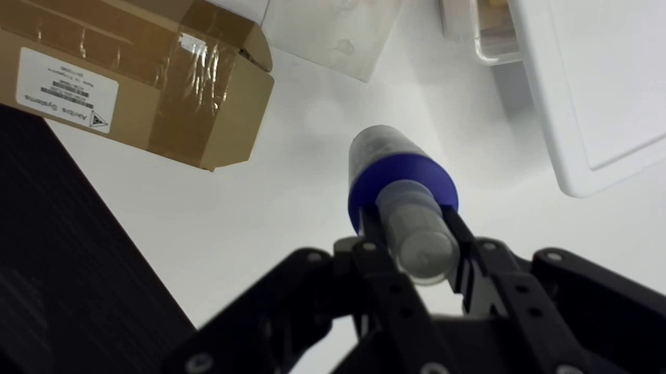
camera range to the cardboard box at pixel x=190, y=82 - 0.338 meters
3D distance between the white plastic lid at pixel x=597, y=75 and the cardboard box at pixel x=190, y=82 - 0.348 meters
